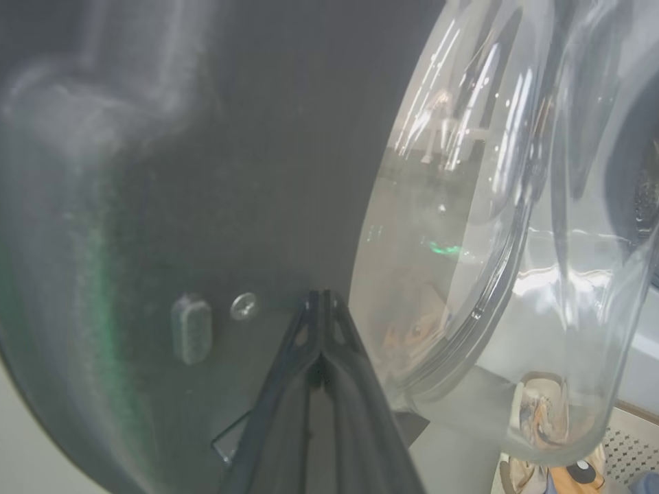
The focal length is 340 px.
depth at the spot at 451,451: 510 mm
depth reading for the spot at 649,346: 417 mm
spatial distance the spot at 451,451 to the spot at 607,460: 214 mm
